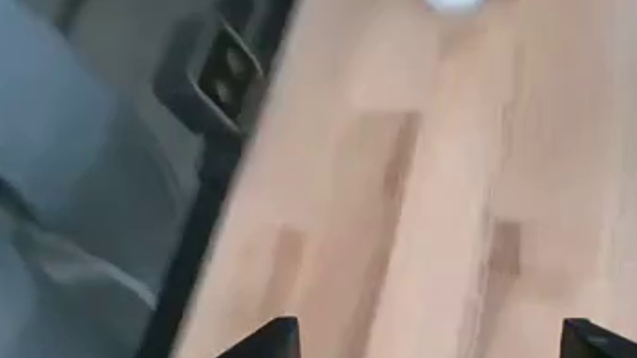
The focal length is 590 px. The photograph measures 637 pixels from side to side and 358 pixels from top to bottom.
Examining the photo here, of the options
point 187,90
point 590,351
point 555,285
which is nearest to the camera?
point 590,351

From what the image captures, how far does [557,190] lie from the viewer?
240mm

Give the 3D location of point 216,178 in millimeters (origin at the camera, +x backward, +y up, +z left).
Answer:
(-319, 0, 52)

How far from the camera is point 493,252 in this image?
23.5 centimetres

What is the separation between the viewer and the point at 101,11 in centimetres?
198.0

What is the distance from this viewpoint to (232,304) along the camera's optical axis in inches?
10.58

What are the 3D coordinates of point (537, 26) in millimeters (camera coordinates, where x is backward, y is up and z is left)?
(-298, 77, -111)

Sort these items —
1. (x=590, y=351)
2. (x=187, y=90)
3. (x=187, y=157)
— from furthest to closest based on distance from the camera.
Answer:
(x=187, y=157), (x=187, y=90), (x=590, y=351)

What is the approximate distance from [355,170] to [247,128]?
0.071m

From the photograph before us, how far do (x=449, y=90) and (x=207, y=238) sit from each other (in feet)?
0.462

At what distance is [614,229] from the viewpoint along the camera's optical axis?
8.79 inches

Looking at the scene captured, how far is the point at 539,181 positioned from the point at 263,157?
5.46 inches

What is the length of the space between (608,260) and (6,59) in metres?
0.690

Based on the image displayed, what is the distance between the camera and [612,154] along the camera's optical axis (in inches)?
9.50

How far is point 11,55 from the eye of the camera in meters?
0.718

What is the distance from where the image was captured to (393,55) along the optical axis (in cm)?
32.2

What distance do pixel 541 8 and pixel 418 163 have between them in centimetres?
11.0

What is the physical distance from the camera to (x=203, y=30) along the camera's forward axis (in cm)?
30.9

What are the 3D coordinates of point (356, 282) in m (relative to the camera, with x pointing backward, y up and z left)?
(-0.251, -0.044, -0.017)

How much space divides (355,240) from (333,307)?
3.2cm

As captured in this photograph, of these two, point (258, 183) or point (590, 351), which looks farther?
point (258, 183)

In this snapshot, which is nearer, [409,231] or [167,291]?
[409,231]
